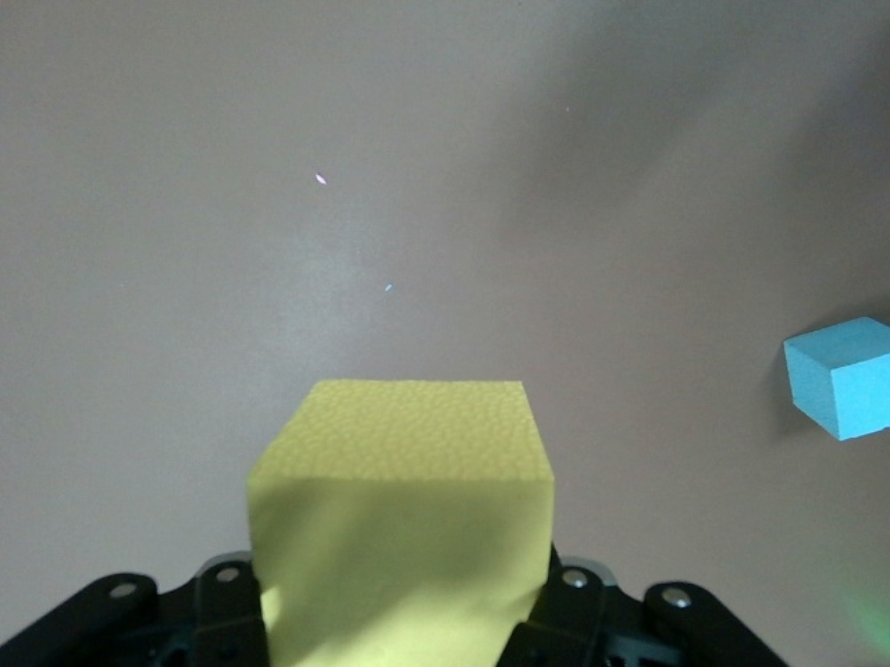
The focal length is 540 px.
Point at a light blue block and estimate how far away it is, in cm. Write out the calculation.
Location: (839, 364)
Endpoints: (834, 325), (853, 436)
Size in the image = sqrt((853 - 834)^2 + (436 - 325)^2) = 113 px
Real size ≈ 8.4 cm
Distance from the camera = focal length * real size / size in the image = 540 * 8.4 / 113 = 40.1 cm
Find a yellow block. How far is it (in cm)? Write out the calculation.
Location: (399, 496)
Endpoints: (251, 523), (551, 523)
Size in the image = 551 - 251 = 300 px
Real size ≈ 5.9 cm
Distance from the camera = focal length * real size / size in the image = 540 * 5.9 / 300 = 10.6 cm
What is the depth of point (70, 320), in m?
0.428
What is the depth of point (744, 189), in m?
0.378
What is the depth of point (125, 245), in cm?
40.6
